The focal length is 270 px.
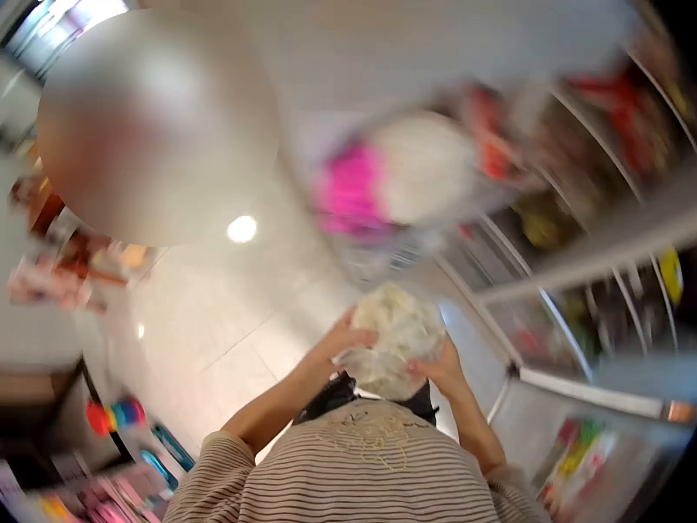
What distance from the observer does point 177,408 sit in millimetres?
1175

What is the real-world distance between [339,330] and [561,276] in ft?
2.63

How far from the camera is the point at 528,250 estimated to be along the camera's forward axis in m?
0.68

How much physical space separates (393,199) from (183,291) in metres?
1.39

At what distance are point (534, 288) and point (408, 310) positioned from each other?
0.70 meters

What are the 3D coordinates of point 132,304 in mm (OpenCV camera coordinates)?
(-1345, 288, 1269)

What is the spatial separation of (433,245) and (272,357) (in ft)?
3.45

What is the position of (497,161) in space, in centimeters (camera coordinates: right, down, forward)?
(18.1, -11.7, 27.0)

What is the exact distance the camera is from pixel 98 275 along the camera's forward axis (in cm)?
115.1

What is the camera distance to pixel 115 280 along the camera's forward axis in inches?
47.57

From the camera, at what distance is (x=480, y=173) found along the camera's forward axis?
0.28 meters

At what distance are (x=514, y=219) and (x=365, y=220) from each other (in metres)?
0.65

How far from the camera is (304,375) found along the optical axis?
1.195 feet

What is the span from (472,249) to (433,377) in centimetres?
60.4

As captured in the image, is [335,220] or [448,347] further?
[448,347]

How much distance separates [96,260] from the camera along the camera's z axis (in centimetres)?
112.7

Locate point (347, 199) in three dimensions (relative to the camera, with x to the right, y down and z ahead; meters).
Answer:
(-0.001, -0.064, 0.270)

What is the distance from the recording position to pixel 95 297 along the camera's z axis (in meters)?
1.14

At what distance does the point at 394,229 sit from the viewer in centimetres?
30.4
